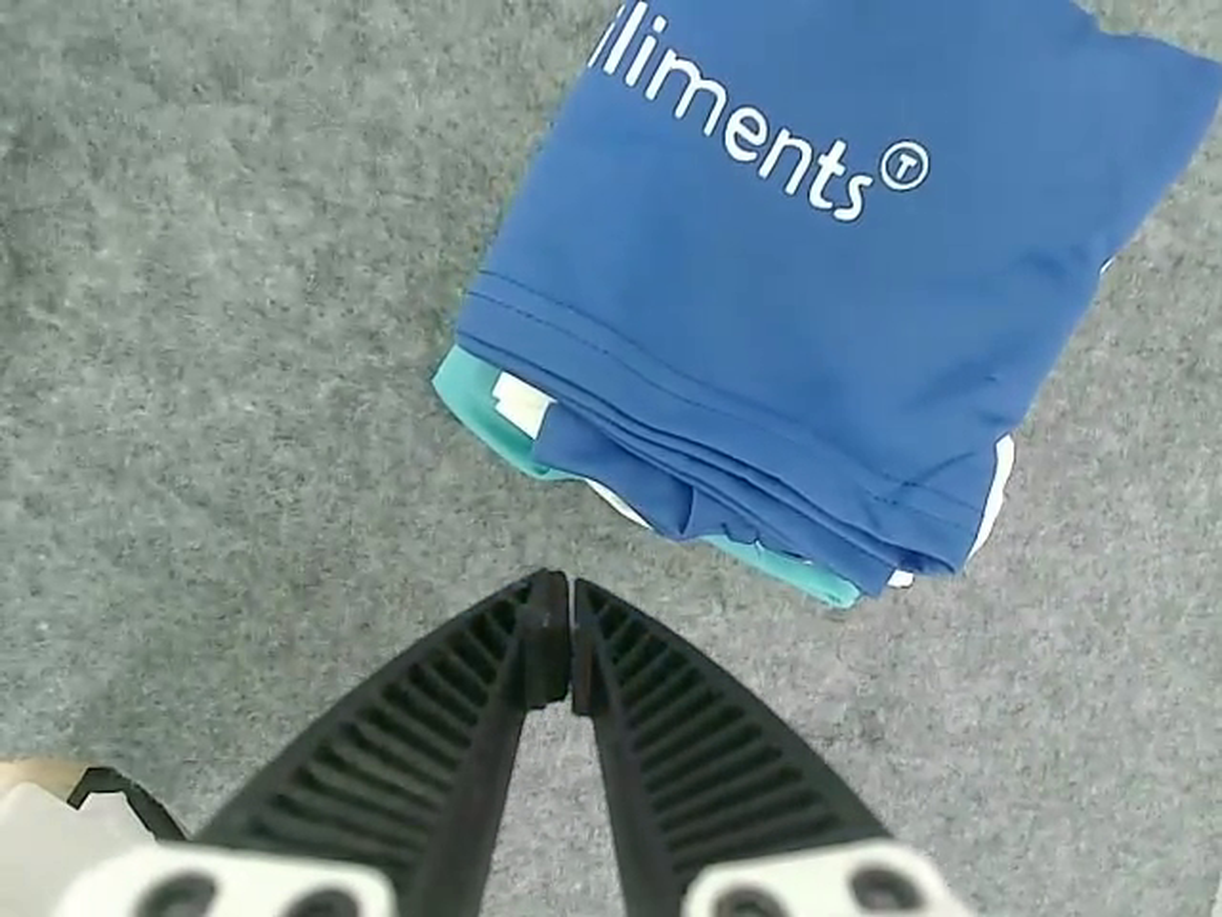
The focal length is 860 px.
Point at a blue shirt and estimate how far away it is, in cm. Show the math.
Position in the image: (842, 285)
Edges: (560, 112), (1055, 360)
Size in the image = sqrt((1055 - 560)^2 + (360 - 112)^2) = 554 px
Physical size ≈ 14.6 cm
Depth = focal length * physical size / size in the image = 860 * 14.6 / 554 = 22.7 cm
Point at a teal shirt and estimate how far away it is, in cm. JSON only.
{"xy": [470, 388], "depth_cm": 24.4}
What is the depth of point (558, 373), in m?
0.214
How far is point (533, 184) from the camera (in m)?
0.219
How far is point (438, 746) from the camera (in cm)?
9.6
